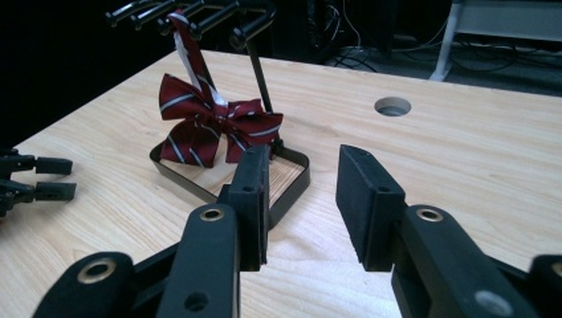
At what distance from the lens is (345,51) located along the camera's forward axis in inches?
76.38

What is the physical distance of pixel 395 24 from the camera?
1.411 meters

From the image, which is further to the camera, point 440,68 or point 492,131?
point 440,68

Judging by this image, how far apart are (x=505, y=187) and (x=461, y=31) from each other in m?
1.436

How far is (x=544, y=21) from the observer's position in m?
1.252

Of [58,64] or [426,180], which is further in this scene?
[58,64]

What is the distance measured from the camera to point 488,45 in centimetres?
172.4

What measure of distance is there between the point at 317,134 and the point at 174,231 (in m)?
0.215

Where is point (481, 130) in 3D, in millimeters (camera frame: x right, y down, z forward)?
(245, -34, 349)

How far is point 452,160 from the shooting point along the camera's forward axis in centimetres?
32.1

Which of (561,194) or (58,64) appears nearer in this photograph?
(561,194)

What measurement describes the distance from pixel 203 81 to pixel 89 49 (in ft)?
2.559

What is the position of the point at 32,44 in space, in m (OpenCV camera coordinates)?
(-0.621, -0.287, 0.717)

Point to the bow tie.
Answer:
(211, 125)

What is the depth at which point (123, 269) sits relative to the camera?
5.6 centimetres

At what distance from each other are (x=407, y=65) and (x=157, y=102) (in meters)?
1.582

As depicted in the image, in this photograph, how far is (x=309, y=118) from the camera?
42.0 centimetres

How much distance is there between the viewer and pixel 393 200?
0.240ft
